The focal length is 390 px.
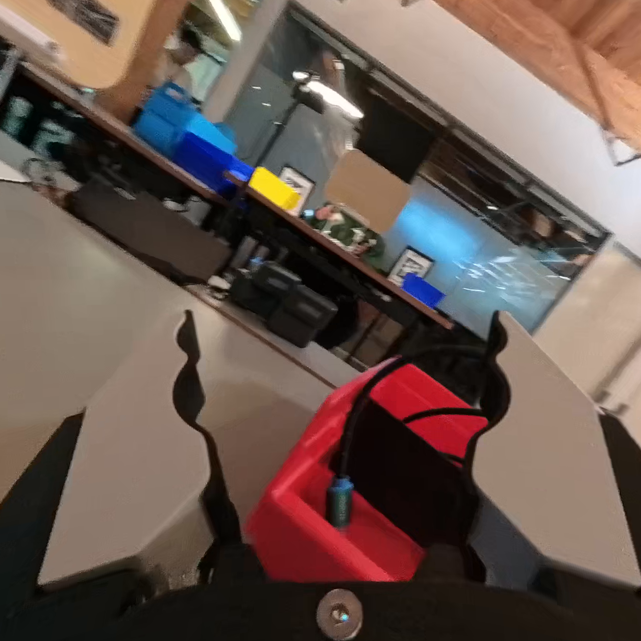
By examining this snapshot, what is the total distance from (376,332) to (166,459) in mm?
4131

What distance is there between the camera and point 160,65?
3.264 meters

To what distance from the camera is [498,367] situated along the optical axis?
0.319 feet

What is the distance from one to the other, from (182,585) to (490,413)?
79 millimetres

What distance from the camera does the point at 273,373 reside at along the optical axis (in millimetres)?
479

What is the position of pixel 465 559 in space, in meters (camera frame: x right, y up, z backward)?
(0.096, -0.160, -0.245)

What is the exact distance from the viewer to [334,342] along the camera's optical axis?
7.811 ft

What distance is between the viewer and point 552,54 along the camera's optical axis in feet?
11.257

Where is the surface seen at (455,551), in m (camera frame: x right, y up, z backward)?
(0.021, -0.036, -0.057)

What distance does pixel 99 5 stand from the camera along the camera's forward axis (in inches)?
21.12

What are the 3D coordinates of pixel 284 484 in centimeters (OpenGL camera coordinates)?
(-1.7, -8.3, -19.2)

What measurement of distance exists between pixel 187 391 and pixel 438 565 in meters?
0.070

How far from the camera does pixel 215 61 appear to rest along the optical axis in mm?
3997

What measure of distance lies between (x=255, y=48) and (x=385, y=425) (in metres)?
4.387

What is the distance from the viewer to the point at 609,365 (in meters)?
3.867

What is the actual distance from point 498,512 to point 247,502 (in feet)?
0.733

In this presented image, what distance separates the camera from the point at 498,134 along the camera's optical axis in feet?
11.983
